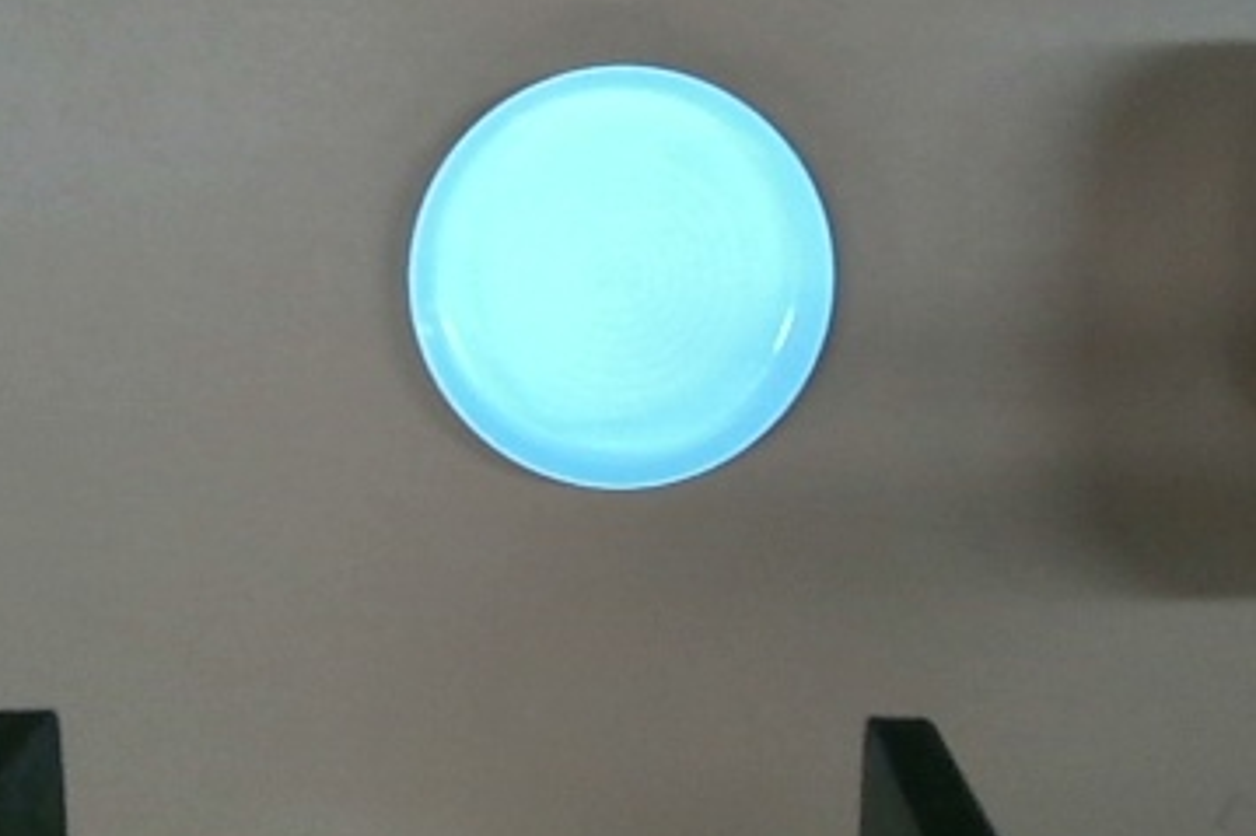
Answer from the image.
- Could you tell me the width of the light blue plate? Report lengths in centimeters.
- 18.7 centimeters
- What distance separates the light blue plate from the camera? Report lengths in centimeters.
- 60.8 centimeters
